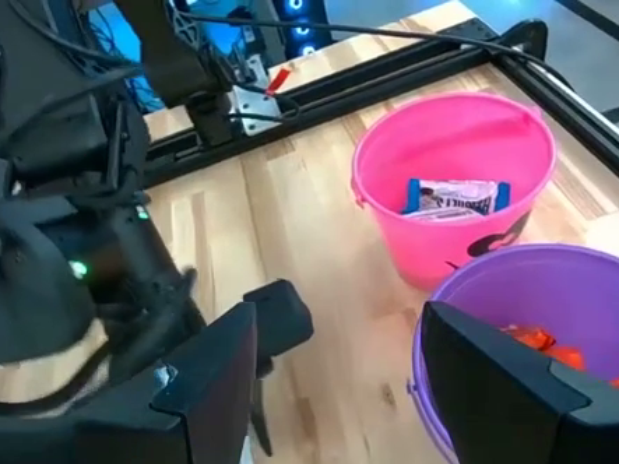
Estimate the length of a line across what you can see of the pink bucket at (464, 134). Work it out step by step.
Actual size ≈ 14.4 cm
Opposite edges: (377, 220), (544, 123)
Apparent size = √((544 - 377)² + (220 - 123)²) = 193 px
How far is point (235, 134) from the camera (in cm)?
59.2
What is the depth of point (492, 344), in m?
0.08
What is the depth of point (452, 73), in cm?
58.6
